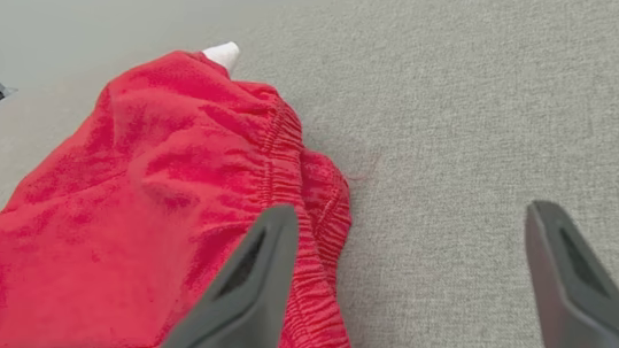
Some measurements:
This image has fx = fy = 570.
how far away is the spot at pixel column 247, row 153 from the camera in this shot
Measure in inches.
Roughly 9.3 inches.

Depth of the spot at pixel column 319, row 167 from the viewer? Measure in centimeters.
Roughly 25.8 centimeters.

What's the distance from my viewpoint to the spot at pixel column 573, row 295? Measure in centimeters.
Roughly 7.8 centimeters.

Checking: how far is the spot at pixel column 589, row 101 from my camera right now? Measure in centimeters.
Roughly 22.9 centimeters.

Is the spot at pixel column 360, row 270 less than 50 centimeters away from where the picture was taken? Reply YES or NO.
YES.

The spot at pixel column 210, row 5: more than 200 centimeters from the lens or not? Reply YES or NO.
NO.

